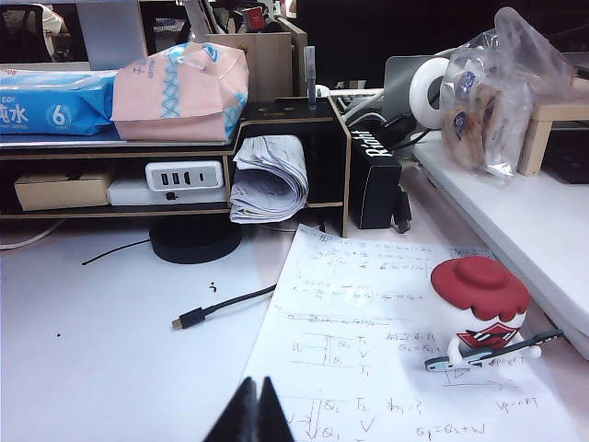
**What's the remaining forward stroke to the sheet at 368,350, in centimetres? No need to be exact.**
About 16 cm

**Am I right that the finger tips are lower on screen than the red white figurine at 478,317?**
Yes

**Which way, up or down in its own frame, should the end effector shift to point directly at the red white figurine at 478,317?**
Down

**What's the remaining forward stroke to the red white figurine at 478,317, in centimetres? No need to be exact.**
About 14 cm

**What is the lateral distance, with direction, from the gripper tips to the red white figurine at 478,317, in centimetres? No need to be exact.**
Right by 12 cm

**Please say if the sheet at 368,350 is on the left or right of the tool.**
Right

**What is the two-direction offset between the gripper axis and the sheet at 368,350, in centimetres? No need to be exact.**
Right by 6 cm; down by 17 cm

